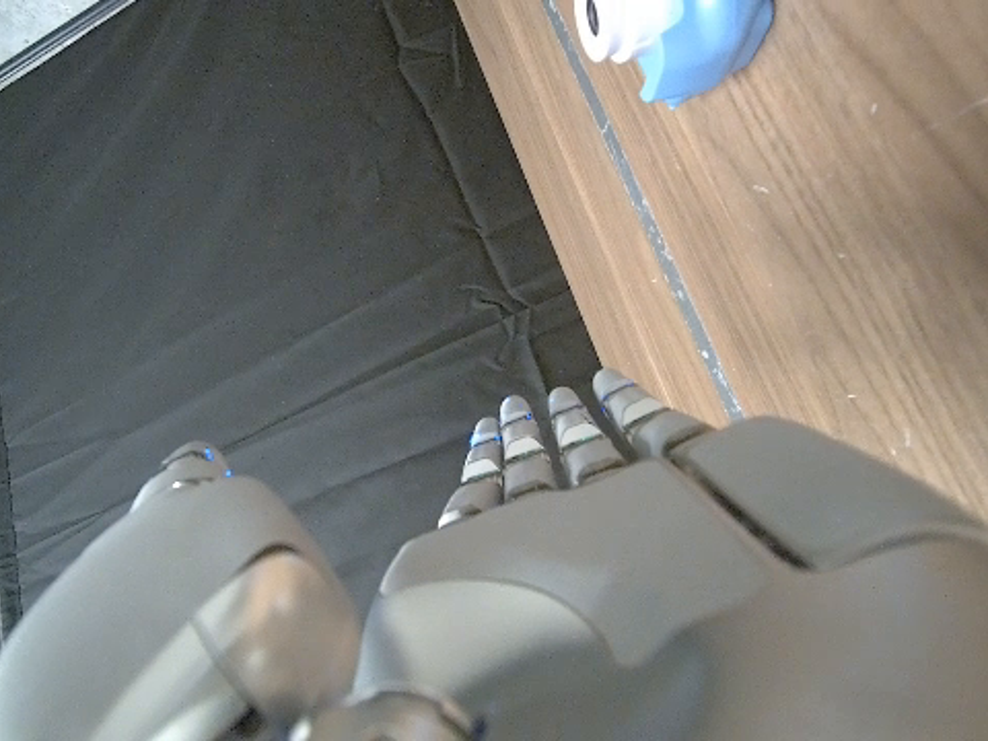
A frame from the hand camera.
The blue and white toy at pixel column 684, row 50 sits 15.3 cm from the camera.
